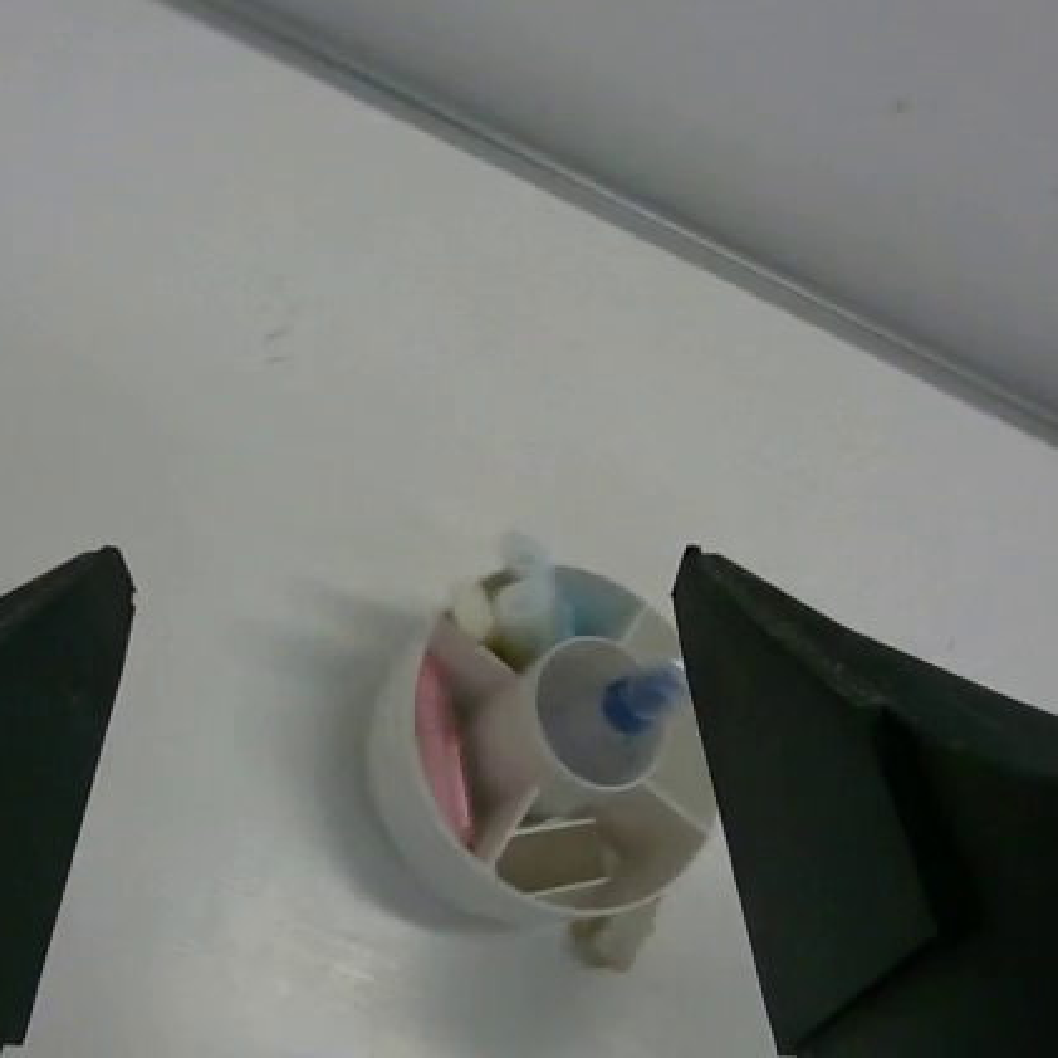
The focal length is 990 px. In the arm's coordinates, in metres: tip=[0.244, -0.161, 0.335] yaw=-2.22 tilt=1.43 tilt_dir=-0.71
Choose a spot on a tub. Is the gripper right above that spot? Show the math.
Tub: pixel (410, 820)
Going straight down, the gripper lands at: (143, 886)
Gap right in the image ≈ 0.095 m
Gap up in the image ≈ 0.019 m
Image right, in the arm's axes = (cos(yaw), sin(yaw)) = (cos(-2.22), sin(-2.22)) = (-0.605, -0.797)
Image up, in the arm's axes = (-sin(yaw), cos(yaw)) = (0.797, -0.605)
Move = gap right * image right + gap up * image up = 0.095 * (-0.605, -0.797) + 0.019 * (0.797, -0.605) = (-0.042, -0.087) m
New position = tip + move = (0.244, -0.161) + (-0.042, -0.087) = (0.202, -0.248) m
Distance to move = sqrt((-0.042)^2 + (-0.087)^2) = 0.097 m
Lined up (within 0.02 m)? 0.097 >= 0.02, so no
